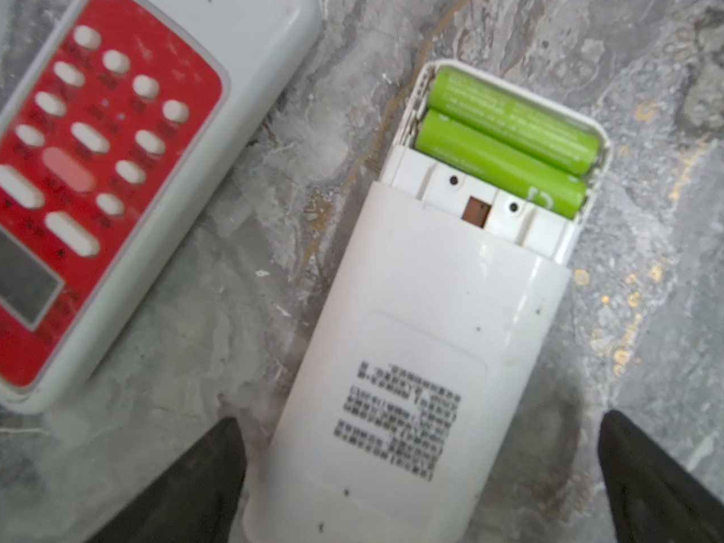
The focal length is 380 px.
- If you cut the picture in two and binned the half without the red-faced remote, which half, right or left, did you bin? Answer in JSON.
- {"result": "right"}
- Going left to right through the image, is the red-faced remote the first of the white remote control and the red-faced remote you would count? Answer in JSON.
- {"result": "yes"}
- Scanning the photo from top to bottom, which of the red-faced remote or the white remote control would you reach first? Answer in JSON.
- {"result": "the red-faced remote"}
